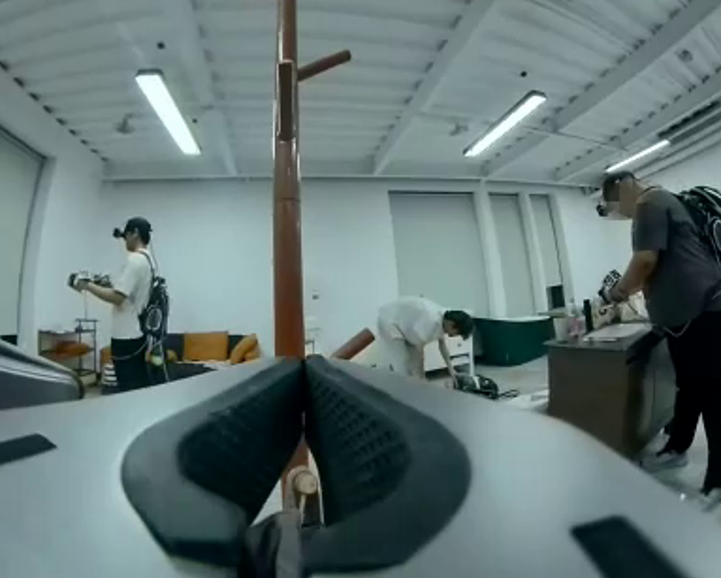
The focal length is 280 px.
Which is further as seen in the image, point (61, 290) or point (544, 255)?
point (544, 255)

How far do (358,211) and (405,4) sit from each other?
3.304 metres

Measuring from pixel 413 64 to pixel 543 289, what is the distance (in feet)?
17.590

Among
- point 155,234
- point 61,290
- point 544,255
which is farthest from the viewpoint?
point 544,255

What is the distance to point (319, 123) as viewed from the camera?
10.627ft

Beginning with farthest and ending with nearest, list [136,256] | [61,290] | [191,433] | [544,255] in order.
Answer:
[544,255] > [61,290] > [136,256] > [191,433]

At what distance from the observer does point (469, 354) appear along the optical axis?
4.596 m

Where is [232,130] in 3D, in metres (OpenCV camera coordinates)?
(-1.645, -2.040, 3.086)

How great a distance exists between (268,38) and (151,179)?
3.348m

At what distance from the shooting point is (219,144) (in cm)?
303.3

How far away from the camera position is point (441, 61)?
2197mm

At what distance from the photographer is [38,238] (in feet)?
7.197

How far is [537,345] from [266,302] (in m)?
4.552

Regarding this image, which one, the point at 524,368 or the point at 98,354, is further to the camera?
the point at 524,368

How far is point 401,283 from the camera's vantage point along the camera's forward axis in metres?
5.071

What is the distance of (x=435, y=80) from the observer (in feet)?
7.769

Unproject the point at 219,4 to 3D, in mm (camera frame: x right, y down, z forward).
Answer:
(-996, -2131, 1300)

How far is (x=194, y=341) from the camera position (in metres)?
3.745

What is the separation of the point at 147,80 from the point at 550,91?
4572 millimetres

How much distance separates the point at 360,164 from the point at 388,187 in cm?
72.4

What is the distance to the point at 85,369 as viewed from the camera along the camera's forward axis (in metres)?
3.120

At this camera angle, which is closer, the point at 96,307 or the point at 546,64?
the point at 546,64

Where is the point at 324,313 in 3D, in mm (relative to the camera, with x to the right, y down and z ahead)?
(-549, 392, 4542)
